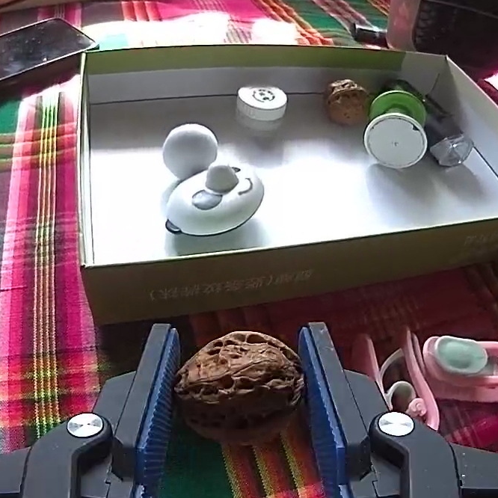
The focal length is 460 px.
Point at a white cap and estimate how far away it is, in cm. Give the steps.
Pixel: (261, 102)
Endpoints: (237, 104), (286, 104)
Apparent size = 286 - 237 = 49 px
Physical size ~ 2.6 cm
Distance = focal length * physical size / apparent size = 460 * 2.6 / 49 = 24.4 cm
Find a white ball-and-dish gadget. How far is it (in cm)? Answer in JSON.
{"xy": [212, 197], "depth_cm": 18.1}
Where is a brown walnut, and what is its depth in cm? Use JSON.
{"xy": [238, 389], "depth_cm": 9.7}
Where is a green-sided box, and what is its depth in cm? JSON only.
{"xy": [313, 278], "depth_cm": 16.9}
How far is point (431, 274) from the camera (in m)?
0.198
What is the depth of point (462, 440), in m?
0.145
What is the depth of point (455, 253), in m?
0.185
